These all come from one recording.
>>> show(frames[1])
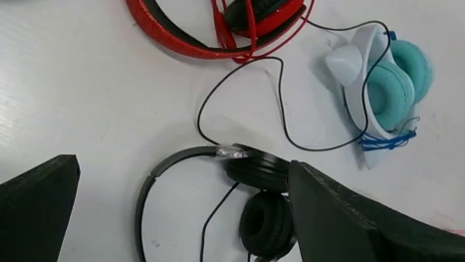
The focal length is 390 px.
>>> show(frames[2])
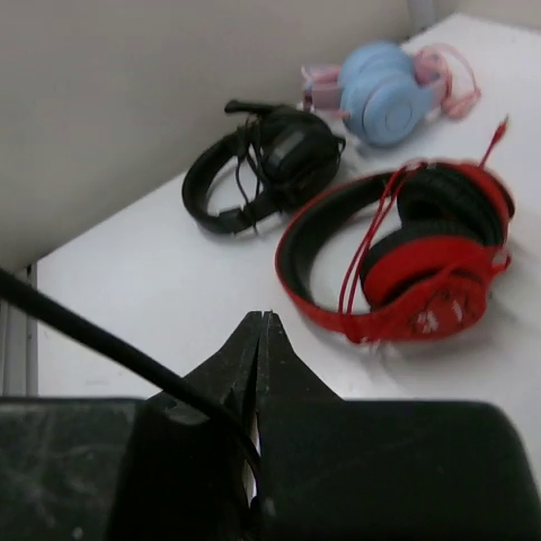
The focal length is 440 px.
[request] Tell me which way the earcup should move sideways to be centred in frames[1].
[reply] Left
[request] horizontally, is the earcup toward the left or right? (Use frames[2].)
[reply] Right
